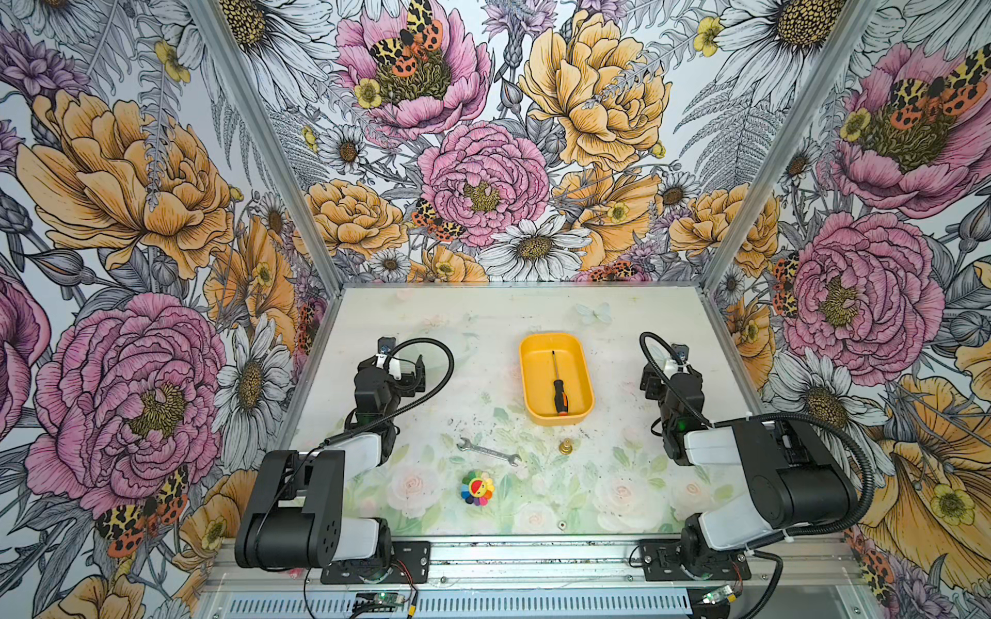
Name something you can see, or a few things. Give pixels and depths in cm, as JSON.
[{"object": "orange black handled screwdriver", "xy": [561, 403], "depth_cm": 94.5}, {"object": "silver metal wrench", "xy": [467, 446], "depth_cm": 90.4}, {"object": "rainbow flower toy", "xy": [476, 485], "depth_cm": 83.4}, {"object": "yellow plastic bin", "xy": [573, 362], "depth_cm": 105.6}]
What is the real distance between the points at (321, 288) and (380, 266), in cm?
19.2
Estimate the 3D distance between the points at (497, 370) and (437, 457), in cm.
26.6
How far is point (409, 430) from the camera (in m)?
0.930
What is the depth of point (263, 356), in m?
0.912
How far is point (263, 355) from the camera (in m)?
0.913
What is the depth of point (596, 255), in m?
1.195
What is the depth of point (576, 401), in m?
0.971
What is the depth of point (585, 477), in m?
0.862
